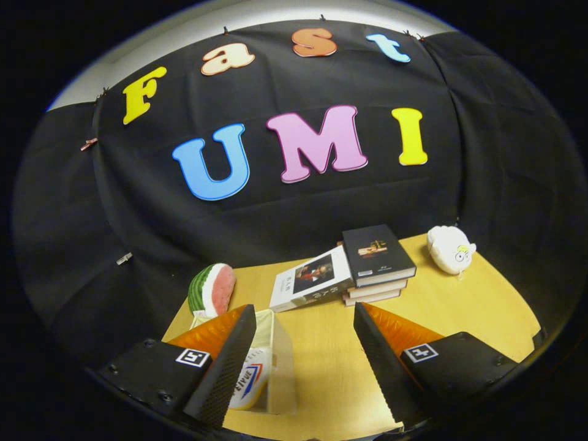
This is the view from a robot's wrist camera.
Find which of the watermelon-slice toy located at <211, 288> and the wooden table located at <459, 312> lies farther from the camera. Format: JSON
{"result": "watermelon-slice toy"}
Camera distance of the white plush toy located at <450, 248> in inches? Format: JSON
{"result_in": 18.3}
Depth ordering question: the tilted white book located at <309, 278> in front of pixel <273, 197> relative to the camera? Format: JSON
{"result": true}
